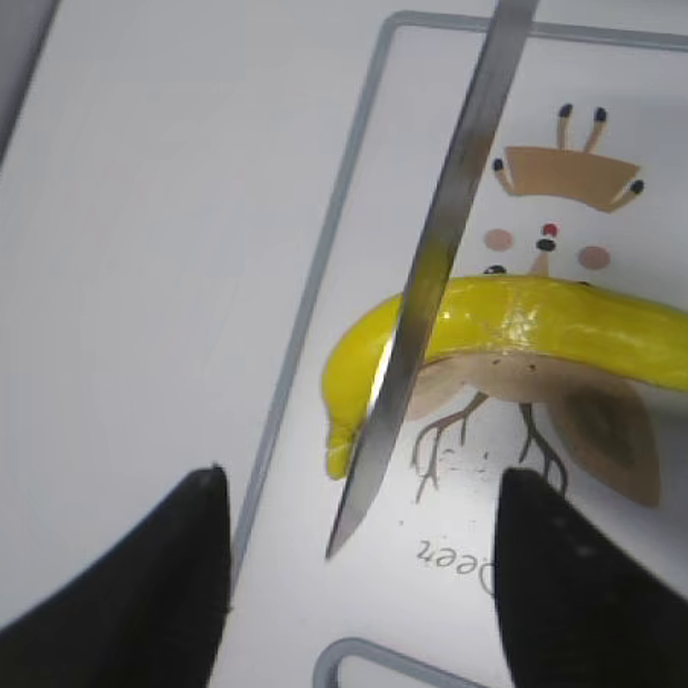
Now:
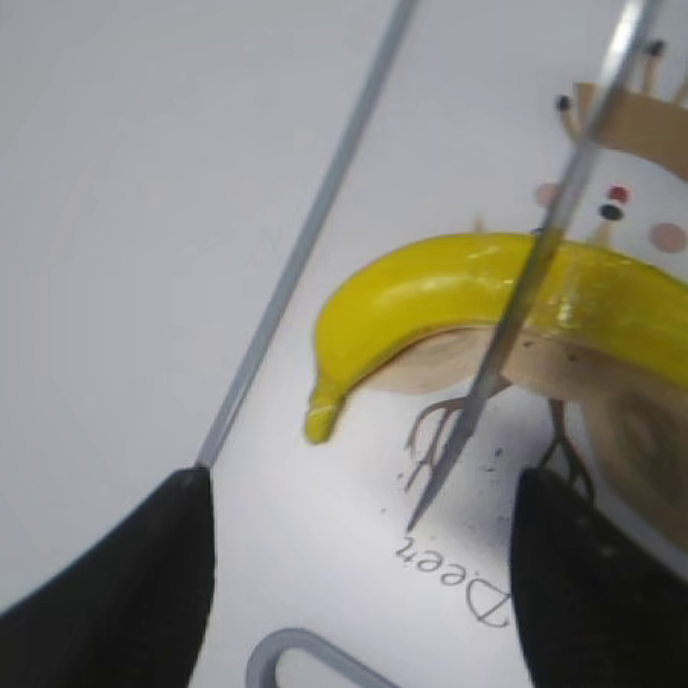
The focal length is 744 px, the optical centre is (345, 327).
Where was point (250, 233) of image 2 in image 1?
[253, 309]
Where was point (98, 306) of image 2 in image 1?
[136, 392]
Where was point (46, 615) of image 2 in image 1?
on the gripper
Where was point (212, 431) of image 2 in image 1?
[248, 480]
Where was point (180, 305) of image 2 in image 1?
[204, 378]
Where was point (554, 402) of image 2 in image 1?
[524, 405]
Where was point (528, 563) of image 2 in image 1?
on the gripper
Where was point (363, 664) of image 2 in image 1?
[407, 655]
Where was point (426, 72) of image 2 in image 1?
[376, 155]
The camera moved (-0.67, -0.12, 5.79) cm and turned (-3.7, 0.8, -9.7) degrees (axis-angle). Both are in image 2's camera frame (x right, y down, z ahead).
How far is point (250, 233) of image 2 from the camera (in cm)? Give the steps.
In image 1: (253, 309)
Lens distortion: small
Without the rotation = (253, 309) rotated by (3.7, -0.8, 9.7) degrees = (251, 245)
Disparity in y = 245 − 233 = 12 px
Pixels from centre = 245 − 327 = -82 px
Depth = (focal length × move down − pixels from centre × move ahead) / disparity = (744 × (-0.12) − (-82) × 5.79) / 12 = (-89.28 − (-474.78)) / 12 = 385.5 / 12 = 32.1 cm
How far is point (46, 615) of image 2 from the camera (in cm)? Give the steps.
In image 1: it moves with the camera, so can't triangulate
Depth ≈ 7.7 cm
